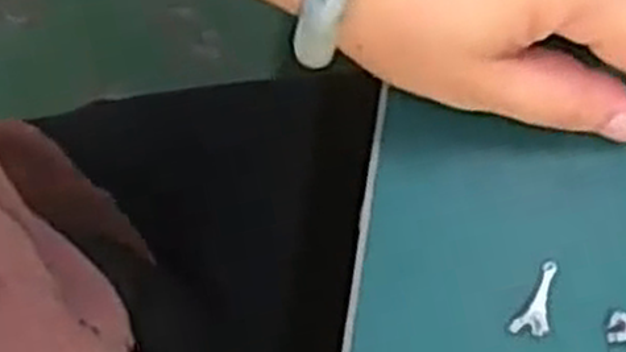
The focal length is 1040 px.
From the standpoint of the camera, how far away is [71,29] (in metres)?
1.111

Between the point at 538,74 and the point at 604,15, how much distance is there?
0.029 meters

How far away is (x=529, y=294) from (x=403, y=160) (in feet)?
0.172

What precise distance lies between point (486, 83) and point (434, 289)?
6.4 centimetres

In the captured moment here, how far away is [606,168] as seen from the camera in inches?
11.73

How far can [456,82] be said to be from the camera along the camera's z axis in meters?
0.272

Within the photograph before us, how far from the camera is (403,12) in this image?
0.833 feet

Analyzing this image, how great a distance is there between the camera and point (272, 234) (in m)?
0.505

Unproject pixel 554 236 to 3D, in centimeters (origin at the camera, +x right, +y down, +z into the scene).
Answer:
(7.0, 1.8, 29.6)

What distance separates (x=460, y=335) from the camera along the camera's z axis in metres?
0.295

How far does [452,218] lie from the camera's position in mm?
300

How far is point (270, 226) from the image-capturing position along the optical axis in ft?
1.656

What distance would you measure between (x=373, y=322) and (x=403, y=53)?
0.261 ft

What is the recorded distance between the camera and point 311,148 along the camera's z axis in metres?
0.503

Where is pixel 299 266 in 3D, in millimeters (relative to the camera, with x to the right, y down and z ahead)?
(-5, 43, 502)

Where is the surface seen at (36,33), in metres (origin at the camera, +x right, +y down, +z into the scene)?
(-0.287, -0.150, 1.115)

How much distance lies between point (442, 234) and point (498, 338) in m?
0.033

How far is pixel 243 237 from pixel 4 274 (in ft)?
0.951
